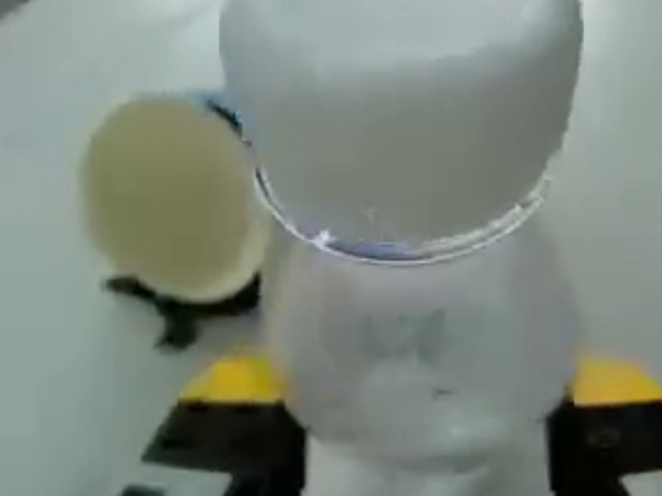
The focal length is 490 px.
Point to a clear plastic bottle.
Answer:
(400, 215)

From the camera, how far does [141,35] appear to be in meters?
0.483

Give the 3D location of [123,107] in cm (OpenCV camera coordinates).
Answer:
(-7.4, -4.5, 15.5)

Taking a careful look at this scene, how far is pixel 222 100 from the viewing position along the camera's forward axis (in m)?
0.318

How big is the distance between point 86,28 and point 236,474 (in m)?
0.652

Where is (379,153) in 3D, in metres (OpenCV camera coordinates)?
(0.005, -0.011, 0.055)

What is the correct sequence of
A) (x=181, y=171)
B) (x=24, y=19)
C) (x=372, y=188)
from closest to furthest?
(x=372, y=188) < (x=181, y=171) < (x=24, y=19)

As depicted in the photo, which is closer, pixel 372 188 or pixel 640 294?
pixel 372 188

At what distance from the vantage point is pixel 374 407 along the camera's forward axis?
8.3cm

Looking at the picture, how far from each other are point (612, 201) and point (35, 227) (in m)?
0.372

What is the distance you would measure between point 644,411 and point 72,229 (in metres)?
0.326

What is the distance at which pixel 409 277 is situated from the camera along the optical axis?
0.070 meters

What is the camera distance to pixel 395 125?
5.2 cm

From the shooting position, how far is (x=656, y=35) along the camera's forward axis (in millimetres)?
307

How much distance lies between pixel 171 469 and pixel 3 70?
0.688m

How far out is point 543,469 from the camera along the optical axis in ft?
0.524

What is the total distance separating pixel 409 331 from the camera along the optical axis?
0.075m

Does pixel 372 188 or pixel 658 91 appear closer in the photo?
pixel 372 188
